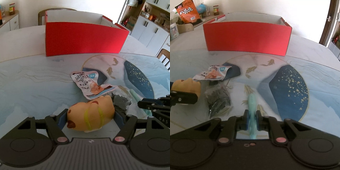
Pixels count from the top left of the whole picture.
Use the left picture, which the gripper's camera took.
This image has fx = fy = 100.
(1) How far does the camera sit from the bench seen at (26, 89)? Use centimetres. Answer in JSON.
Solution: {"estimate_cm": 18.5}
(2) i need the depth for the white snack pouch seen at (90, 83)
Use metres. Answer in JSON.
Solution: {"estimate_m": 0.208}
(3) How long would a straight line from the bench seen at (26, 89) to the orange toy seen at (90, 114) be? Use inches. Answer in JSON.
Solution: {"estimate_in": 6.3}
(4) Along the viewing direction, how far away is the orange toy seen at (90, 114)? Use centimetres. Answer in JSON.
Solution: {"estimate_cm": 11.9}
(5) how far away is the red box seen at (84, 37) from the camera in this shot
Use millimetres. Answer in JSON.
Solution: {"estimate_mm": 260}
